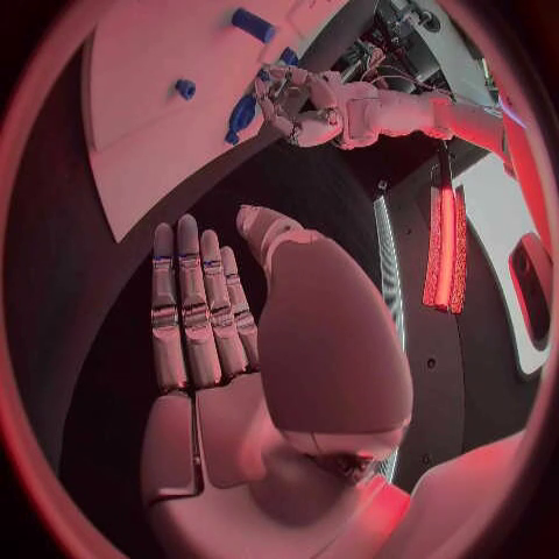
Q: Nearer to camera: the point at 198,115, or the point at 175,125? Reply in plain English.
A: Of the point at 198,115 and the point at 175,125, the lower depth value goes to the point at 175,125.
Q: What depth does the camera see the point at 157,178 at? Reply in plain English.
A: The point at 157,178 is at a depth of 157 millimetres.
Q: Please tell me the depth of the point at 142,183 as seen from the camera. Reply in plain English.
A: In this image, the depth of the point at 142,183 is roughly 133 millimetres.
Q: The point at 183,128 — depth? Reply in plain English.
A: The camera sees the point at 183,128 at a depth of 137 millimetres.
